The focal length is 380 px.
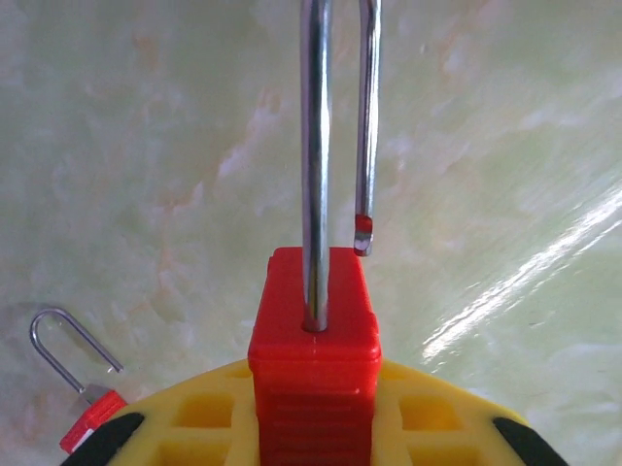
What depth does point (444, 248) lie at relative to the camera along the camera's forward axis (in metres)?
0.145

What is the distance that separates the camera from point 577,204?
12.8 cm

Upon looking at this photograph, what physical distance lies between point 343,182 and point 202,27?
0.264ft

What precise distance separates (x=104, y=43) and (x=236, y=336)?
14.1cm

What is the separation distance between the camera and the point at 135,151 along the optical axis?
17.0 centimetres

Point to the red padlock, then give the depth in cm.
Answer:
(314, 329), 6.0 cm

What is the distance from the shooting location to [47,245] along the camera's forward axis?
0.659 feet

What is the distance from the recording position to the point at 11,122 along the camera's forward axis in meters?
0.184

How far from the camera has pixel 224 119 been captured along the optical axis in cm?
15.4

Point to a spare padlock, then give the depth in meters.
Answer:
(90, 415), 0.203 meters

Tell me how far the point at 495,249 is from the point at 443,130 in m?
0.047

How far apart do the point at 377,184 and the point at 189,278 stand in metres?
0.099

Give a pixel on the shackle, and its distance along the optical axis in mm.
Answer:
[314,126], 49 mm

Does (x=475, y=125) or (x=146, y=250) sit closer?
(x=475, y=125)

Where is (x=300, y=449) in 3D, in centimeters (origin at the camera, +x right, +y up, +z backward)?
(-0.2, -3.6, -6.3)

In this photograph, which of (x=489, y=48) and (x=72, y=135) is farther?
(x=72, y=135)

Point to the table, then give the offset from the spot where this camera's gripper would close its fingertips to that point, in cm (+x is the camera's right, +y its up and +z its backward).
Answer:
(146,146), offset (-7.4, 6.8, -7.2)

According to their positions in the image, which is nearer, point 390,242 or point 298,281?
point 298,281

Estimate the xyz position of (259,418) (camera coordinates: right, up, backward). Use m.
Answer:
(-0.009, -0.031, -0.064)

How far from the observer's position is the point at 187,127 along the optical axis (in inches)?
6.28

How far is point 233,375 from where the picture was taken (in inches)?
3.04
